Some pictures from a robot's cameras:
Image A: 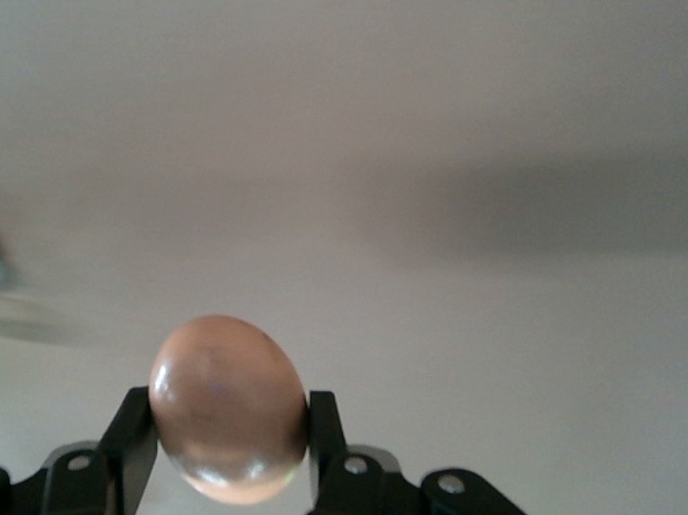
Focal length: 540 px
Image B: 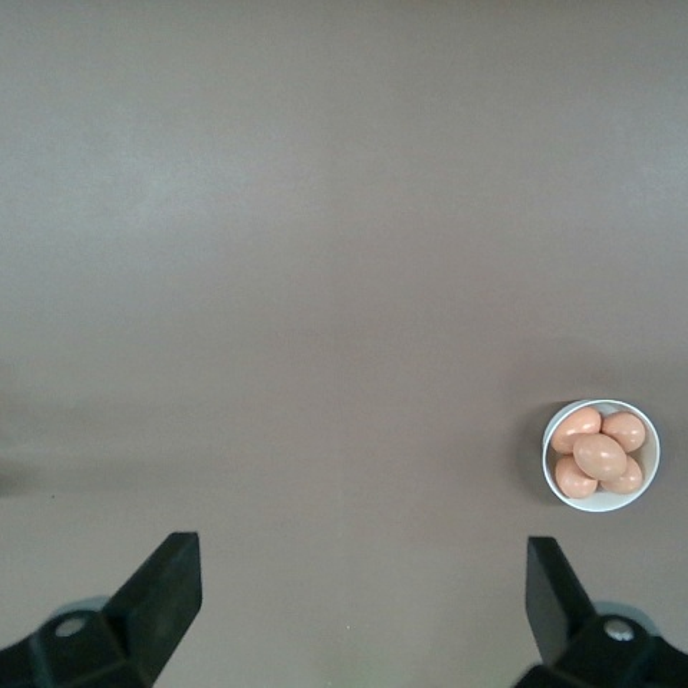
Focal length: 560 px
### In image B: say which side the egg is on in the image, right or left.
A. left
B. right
B

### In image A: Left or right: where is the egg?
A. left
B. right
A

